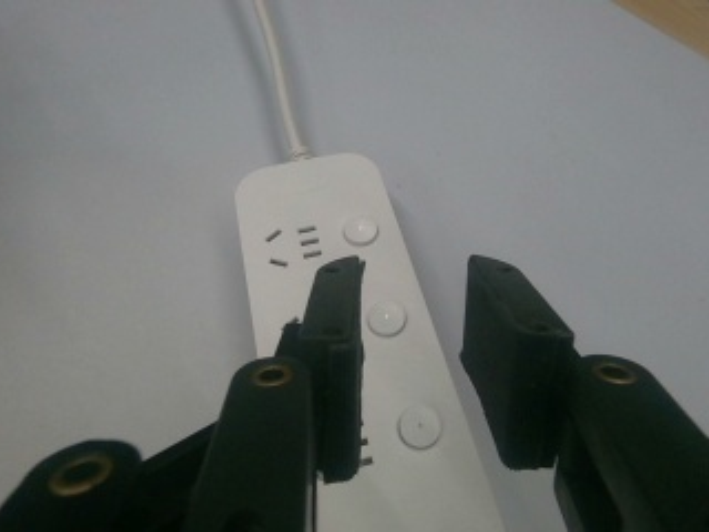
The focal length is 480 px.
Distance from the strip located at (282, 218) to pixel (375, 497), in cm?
About 12 centimetres.

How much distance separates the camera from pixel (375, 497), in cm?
About 15 centimetres.

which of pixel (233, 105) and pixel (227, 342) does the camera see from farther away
Pixel (233, 105).

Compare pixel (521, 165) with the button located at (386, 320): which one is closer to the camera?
The button located at (386, 320).

